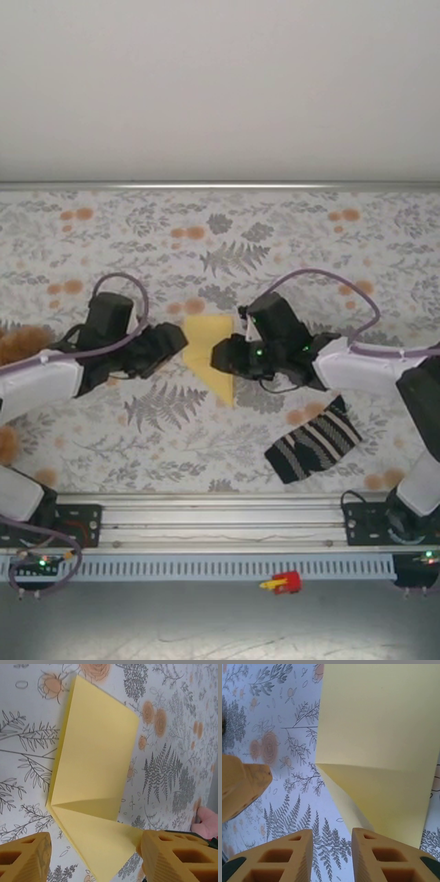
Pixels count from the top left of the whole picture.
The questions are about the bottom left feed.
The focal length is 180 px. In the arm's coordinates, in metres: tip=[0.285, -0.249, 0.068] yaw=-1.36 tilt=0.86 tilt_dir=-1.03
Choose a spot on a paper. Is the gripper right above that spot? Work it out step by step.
Paper: at (94, 764)
Where the gripper would land: (37, 810)
Error right in the picture ~ 0.056 m
Error up in the picture ~ 0.029 m
Picture right, in the arm's axes = (cos(yaw), sin(yaw)) = (cos(-1.36), sin(-1.36)) = (0.209, -0.978)
Picture up, in the arm's axes = (-sin(yaw), cos(yaw)) = (0.978, 0.209)
Move = error right * picture right + error up * picture up = 0.056 * (0.209, -0.978) + 0.029 * (0.978, 0.209) = (0.040, -0.049) m
Target = tip + move = (0.285, -0.249) + (0.040, -0.049) = (0.325, -0.298) m
Distance to move = sqrt(0.040**2 + (-0.049)**2) = 0.063 m
Lined up (within 0.02 m)? 0.063 >= 0.02, so no
